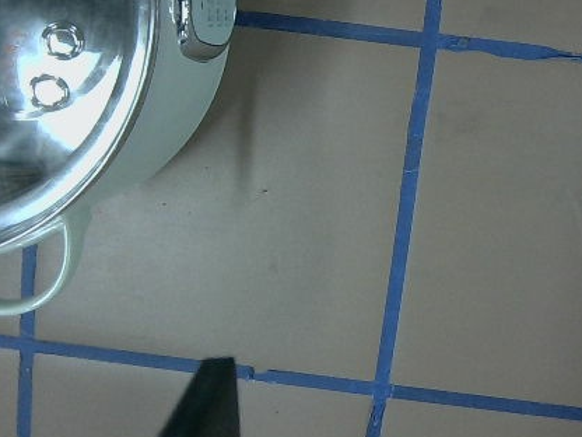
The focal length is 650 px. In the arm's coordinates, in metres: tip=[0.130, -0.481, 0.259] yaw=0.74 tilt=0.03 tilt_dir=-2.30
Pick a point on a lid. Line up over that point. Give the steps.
Lid: pixel (41, 7)
Spot straight below the gripper: (413, 184)
Gap right in the image ≈ -0.210 m
Gap up in the image ≈ 0.112 m
Image right, in the arm's axes = (cos(yaw), sin(yaw)) = (cos(0.74), sin(0.74)) = (0.738, 0.674)
Image up, in the arm's axes = (-sin(yaw), cos(yaw)) = (-0.674, 0.738)
Move = gap right × image right + gap up × image up = -0.210 × (0.738, 0.674) + 0.112 × (-0.674, 0.738) = (-0.230, -0.059) m
New position = tip + move = (0.130, -0.481) + (-0.230, -0.059) = (-0.100, -0.540) m
Length of the move = √((-0.230)² + (-0.059)²) = 0.237 m
Lined up before the move (within 0.02 m)? 0.237 ≥ 0.02, so no
